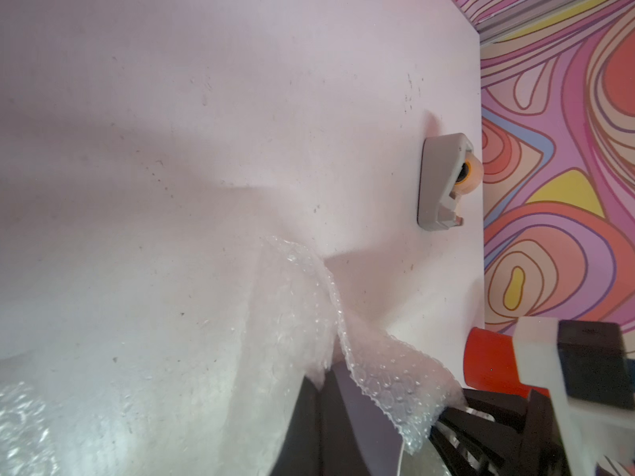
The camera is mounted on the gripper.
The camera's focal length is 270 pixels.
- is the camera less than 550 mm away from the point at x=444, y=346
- yes
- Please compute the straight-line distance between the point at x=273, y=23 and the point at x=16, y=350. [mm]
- That's roughly 226 mm.
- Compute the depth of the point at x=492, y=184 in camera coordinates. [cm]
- Around 58.6 cm.
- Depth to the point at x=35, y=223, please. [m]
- The depth is 0.112 m.
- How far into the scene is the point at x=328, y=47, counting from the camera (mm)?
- The point at x=328, y=47 sits about 230 mm away.
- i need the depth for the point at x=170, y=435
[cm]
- Maybe 15.1 cm.
